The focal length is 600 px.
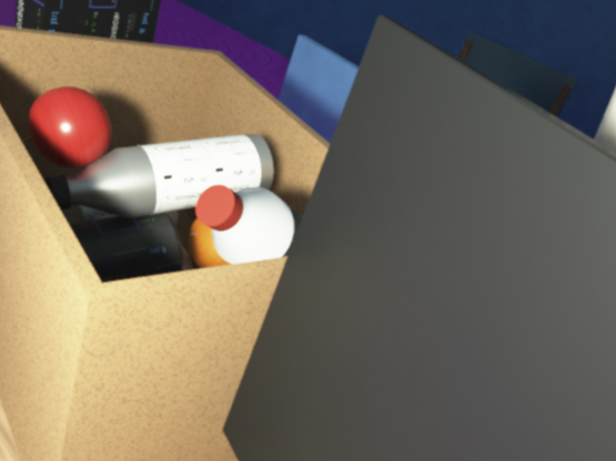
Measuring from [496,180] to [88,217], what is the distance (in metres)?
0.489

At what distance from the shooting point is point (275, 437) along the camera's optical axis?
389mm

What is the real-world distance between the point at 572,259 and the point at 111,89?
583 mm

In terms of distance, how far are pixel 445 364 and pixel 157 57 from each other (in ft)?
1.781

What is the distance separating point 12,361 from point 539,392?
0.384m

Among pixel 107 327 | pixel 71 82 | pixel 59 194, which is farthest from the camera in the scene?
pixel 71 82

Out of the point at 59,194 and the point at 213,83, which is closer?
the point at 59,194

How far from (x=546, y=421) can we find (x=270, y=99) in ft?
1.628

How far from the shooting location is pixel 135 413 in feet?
1.301

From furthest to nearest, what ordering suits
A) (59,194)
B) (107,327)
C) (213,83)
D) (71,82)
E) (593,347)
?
(213,83) → (71,82) → (59,194) → (107,327) → (593,347)

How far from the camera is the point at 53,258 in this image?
1.157 feet

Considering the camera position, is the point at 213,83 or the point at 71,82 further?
the point at 213,83

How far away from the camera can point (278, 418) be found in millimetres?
386

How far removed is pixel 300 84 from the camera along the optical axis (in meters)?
1.264

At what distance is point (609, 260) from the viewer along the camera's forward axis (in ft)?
0.683

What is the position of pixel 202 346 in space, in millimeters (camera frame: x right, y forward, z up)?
(-69, 394, -76)

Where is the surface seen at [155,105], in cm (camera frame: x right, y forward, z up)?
(-18.3, 72.3, 15.0)

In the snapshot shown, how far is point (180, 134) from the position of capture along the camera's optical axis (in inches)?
30.24

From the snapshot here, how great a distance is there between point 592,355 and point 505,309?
1.49 inches

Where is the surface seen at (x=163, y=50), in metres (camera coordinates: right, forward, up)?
(-0.164, 0.686, 0.206)

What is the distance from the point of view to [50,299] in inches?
14.37

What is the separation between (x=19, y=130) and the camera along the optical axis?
64.4 centimetres
